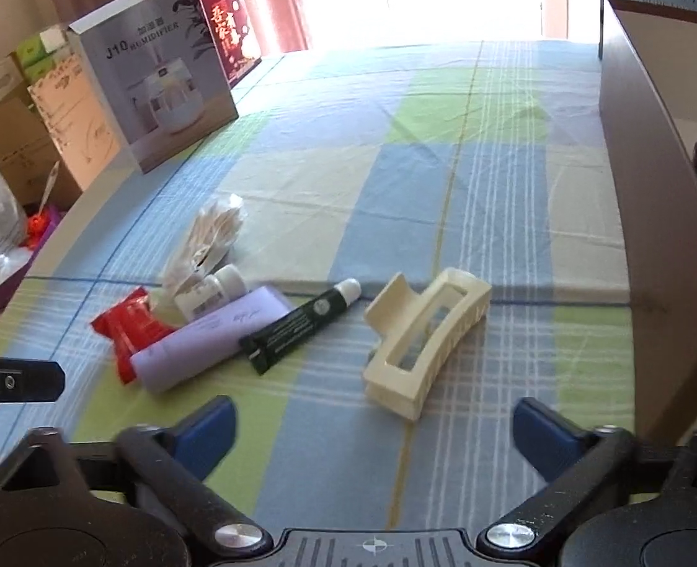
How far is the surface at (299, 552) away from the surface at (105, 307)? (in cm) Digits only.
34.2
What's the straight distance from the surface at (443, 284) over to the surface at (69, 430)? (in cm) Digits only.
26.1
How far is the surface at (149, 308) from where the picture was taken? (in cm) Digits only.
31.7
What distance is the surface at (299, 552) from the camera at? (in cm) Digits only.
5.4
